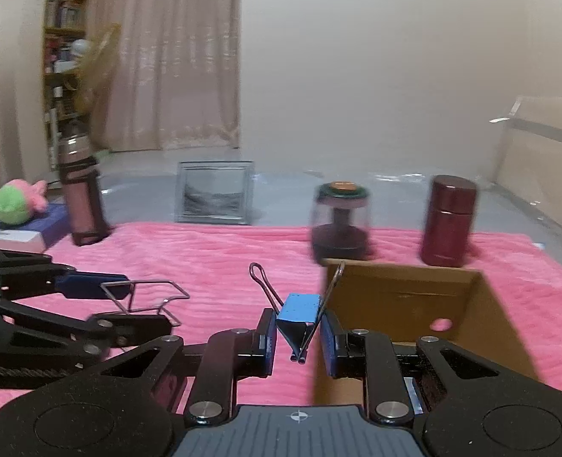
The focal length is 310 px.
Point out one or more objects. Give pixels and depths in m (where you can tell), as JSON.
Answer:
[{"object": "tall bottle", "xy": [81, 194], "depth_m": 0.695}, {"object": "plush toy", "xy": [16, 200]}, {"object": "blue binder clip", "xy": [299, 311], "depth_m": 0.142}]

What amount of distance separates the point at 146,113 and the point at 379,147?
5.345ft

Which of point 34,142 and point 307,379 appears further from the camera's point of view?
point 34,142

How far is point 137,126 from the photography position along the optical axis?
6.782 ft

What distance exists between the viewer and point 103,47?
138.7cm

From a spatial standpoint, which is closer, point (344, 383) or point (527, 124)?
point (344, 383)

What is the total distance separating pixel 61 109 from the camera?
5.191 ft

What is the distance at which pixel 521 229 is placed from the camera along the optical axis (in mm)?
792

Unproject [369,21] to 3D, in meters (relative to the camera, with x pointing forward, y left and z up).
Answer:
(1.079, -0.351, 0.857)

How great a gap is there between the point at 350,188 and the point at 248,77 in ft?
2.878

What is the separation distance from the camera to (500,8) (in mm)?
935

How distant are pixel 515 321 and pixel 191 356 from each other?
557 mm

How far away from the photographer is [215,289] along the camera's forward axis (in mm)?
543

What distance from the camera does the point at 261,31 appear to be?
1.137m

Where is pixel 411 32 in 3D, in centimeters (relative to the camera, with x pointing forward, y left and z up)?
(107.2, -53.1, 82.9)

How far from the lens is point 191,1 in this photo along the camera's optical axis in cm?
169.5

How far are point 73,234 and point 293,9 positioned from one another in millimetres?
1146
